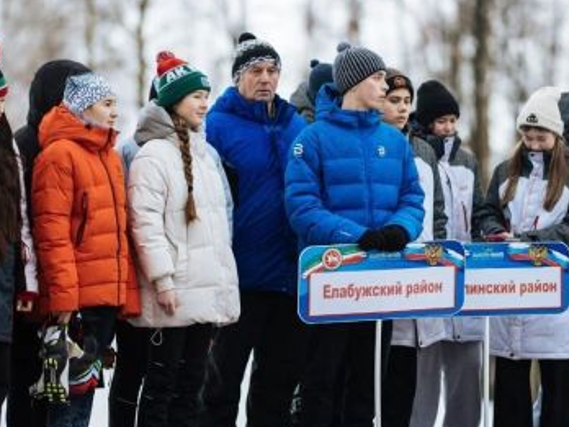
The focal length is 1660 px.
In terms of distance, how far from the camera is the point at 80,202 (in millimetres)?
8173

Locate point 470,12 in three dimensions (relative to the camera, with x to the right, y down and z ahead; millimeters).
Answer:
(3856, -4180, 34226)

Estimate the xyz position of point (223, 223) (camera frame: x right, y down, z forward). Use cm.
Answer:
(-32, 5, 866)

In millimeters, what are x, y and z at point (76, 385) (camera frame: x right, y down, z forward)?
(-997, 821, 8036)

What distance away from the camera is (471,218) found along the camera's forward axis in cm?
1008

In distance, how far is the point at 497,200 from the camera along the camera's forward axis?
32.6 feet

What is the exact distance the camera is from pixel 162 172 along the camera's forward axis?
8519 mm

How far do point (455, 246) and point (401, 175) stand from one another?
474mm

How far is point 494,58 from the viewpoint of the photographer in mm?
35636

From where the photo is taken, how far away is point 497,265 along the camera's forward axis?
9.03 m

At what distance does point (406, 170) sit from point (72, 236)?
1.84 metres

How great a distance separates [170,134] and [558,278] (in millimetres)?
2289

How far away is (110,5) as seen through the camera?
1415 inches

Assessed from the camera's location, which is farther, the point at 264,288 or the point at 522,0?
the point at 522,0

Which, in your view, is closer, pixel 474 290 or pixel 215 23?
pixel 474 290

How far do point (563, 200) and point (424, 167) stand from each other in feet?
2.78

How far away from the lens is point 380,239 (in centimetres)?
842

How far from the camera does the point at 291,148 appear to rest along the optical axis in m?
8.88

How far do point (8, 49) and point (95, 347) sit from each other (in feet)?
112

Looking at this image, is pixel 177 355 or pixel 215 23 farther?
pixel 215 23

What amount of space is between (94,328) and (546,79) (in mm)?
30930
